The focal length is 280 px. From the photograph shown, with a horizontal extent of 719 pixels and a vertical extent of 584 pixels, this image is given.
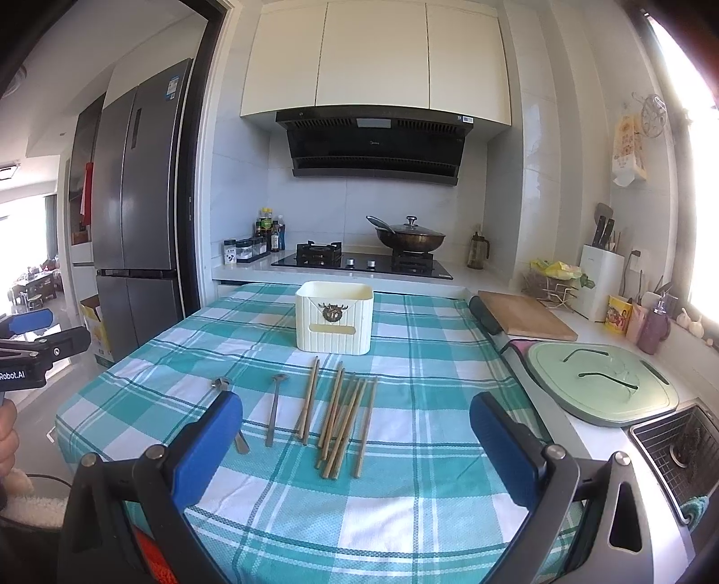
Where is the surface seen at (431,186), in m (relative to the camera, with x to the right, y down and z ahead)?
(0.416, -0.679, 1.354)

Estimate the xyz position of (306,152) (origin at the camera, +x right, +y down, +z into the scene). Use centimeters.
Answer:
(-24.8, -81.0, 123.0)

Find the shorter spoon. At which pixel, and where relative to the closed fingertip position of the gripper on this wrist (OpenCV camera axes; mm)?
(274,407), offset (-125, 111, 265)

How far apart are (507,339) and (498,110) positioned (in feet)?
3.39

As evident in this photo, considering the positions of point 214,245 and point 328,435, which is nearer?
point 328,435

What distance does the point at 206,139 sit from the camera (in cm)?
81.4

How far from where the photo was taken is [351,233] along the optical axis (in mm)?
1499

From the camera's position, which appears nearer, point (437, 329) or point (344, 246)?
point (437, 329)

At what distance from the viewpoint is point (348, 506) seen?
24.9 cm

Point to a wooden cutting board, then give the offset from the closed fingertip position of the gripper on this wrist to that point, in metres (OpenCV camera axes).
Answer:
(526, 321), offset (0.422, -0.010, 0.459)

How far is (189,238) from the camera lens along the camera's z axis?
3.089ft

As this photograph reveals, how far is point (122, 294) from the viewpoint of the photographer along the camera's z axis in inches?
44.10

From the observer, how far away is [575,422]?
0.28 m

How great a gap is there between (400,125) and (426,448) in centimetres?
126.5

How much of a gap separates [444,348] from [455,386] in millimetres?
153

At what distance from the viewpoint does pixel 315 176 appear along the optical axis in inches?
55.51

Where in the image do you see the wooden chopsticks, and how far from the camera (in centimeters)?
[342,416], 40.0 centimeters

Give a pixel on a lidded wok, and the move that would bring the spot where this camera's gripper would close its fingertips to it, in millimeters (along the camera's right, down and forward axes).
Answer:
(411, 238), offset (230, -332, 956)

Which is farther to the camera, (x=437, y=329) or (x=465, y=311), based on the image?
(x=465, y=311)

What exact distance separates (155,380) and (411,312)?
0.71 meters

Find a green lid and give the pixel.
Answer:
[602, 389]

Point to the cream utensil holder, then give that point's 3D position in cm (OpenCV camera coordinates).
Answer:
(334, 317), at (-4.2, 1.3, 55.1)

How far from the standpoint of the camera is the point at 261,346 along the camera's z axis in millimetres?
589
